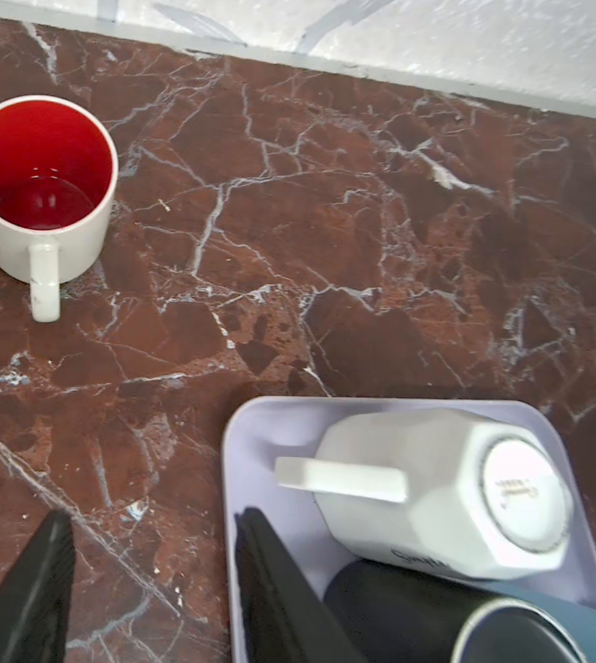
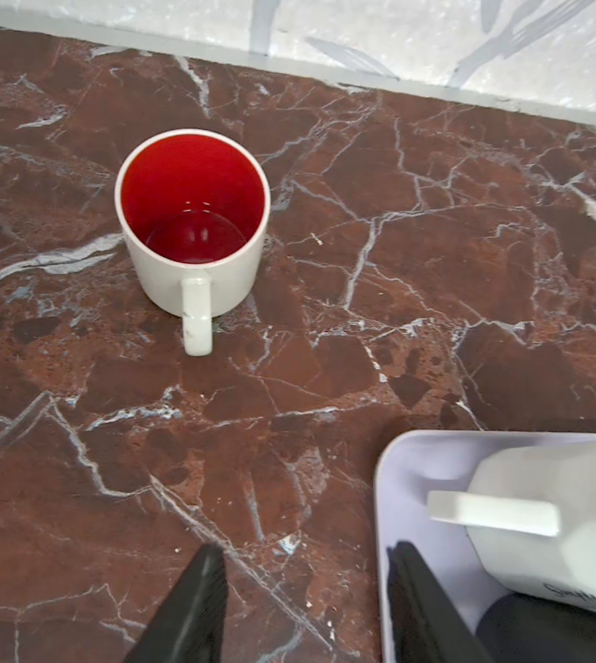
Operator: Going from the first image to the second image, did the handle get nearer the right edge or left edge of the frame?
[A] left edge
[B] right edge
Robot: [B]
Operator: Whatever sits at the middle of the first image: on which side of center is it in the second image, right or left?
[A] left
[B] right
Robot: [B]
